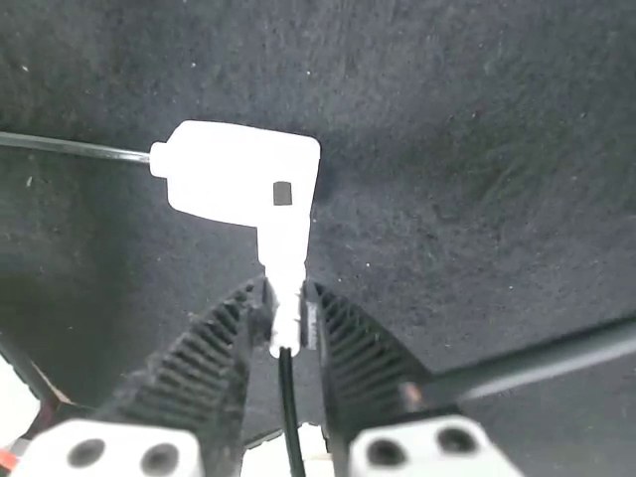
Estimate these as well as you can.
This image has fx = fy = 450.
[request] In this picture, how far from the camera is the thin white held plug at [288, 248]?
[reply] 13 centimetres
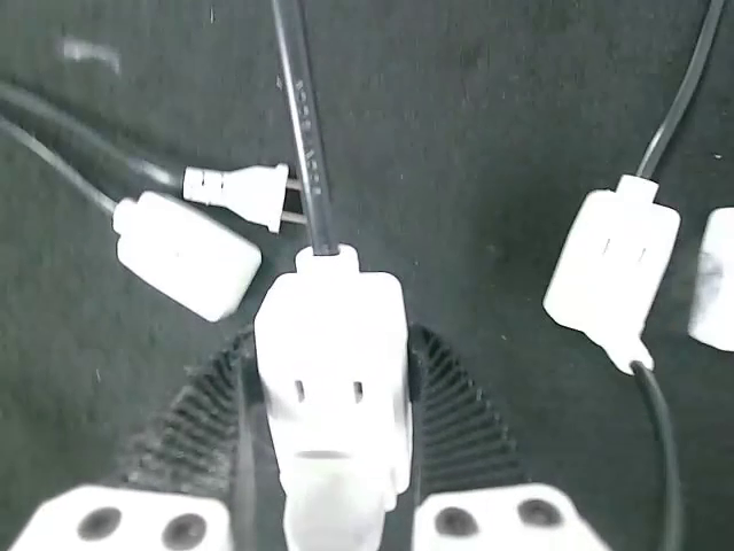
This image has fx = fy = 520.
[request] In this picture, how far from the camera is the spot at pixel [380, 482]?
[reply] 12 centimetres
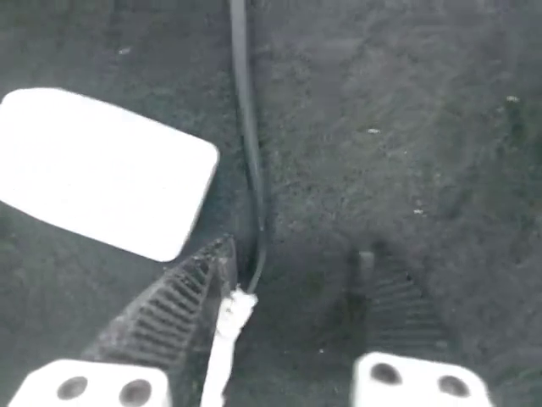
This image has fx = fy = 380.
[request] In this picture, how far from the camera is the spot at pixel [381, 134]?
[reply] 10 centimetres
